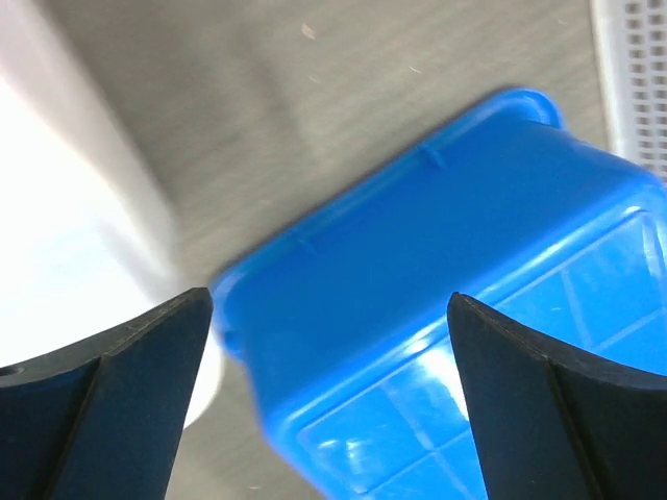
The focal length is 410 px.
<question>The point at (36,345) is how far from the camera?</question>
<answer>29.1 centimetres.</answer>
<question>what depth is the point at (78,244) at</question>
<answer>26.7 centimetres.</answer>
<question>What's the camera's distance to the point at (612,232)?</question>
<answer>20.6 centimetres.</answer>
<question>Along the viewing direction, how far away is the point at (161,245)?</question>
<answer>27.9 centimetres.</answer>
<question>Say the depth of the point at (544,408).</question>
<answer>8.3 centimetres.</answer>
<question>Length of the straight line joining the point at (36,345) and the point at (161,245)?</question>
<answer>12.0 centimetres.</answer>
